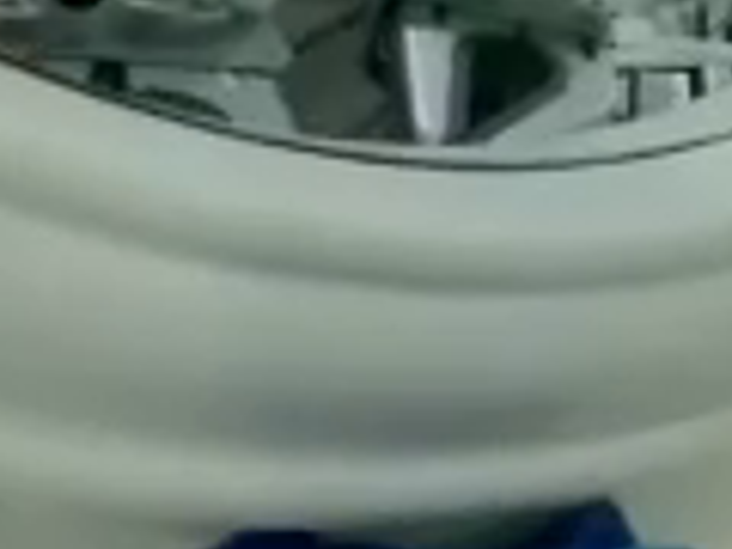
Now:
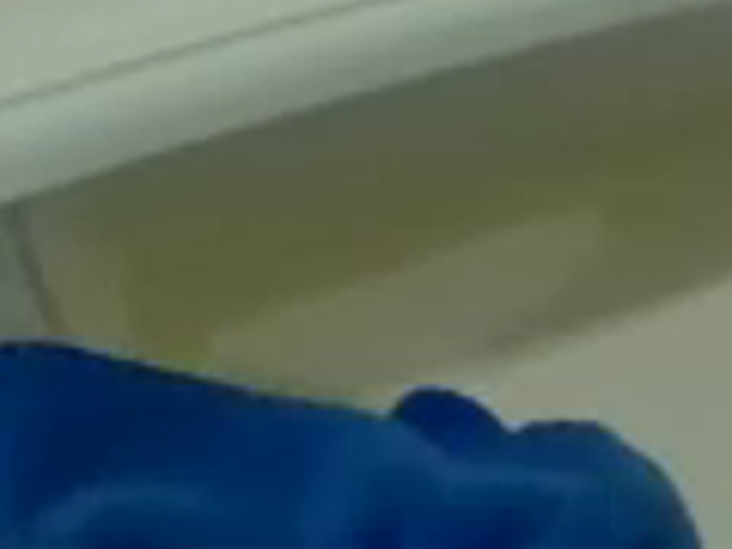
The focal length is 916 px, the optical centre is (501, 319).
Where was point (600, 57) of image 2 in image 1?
out of view
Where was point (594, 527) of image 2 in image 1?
moved
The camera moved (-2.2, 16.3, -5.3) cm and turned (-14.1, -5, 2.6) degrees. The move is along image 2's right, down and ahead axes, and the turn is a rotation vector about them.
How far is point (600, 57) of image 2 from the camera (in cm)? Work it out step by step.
Match in image 1: out of view, so can't triangulate
Depth by eye ≈ 25.6 cm
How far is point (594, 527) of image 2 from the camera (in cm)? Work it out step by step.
Match in image 1: it moved, so can't triangulate
Depth by eye ≈ 11.2 cm
